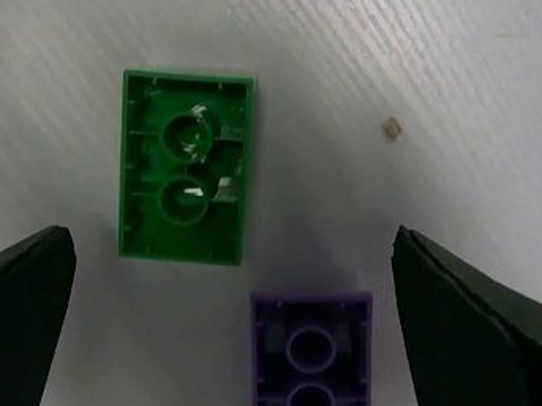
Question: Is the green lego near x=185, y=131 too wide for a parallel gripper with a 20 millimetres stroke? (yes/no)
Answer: Yes

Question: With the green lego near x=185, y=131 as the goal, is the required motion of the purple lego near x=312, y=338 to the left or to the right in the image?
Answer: left

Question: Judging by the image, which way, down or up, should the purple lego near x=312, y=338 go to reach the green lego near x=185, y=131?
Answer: up

